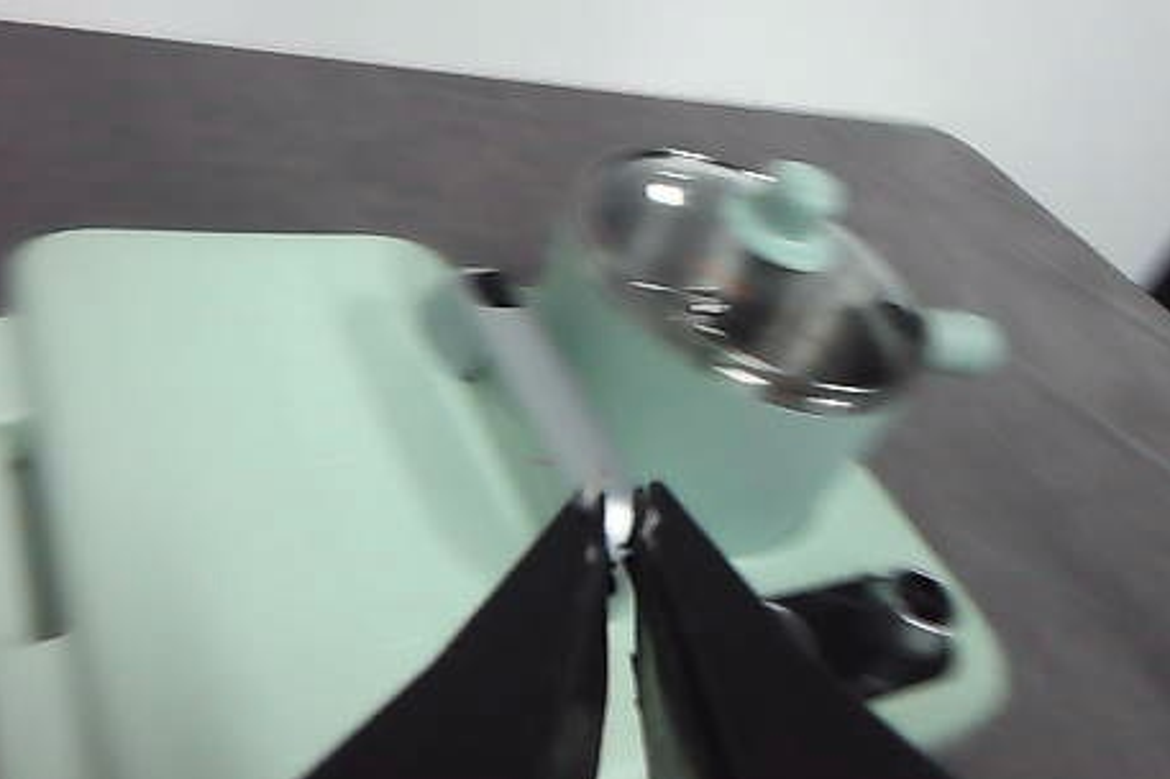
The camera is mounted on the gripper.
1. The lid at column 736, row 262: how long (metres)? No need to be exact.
0.15 metres.
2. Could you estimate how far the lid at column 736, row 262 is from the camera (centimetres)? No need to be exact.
46 centimetres.
